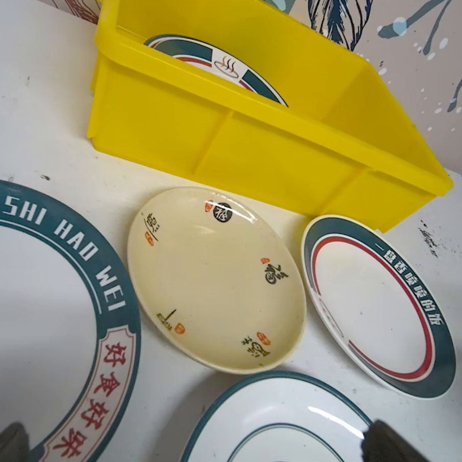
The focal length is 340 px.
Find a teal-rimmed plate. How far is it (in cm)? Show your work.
Position in the image: (191, 50)
Edge pixels: (157, 35), (270, 85)
Size in the image = sqrt((270 - 157)^2 + (85 - 35)^2) = 124 px
Physical size: about 15.4 cm
Distance from the camera = focal length * physical size / size in the image = 340 * 15.4 / 124 = 42.2 cm
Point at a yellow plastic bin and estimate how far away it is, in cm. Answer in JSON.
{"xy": [336, 154], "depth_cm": 30.8}
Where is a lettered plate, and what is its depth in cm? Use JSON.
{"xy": [380, 314], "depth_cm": 33.6}
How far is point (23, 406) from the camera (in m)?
0.17
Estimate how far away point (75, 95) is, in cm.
32.9
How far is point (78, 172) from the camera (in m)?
0.28
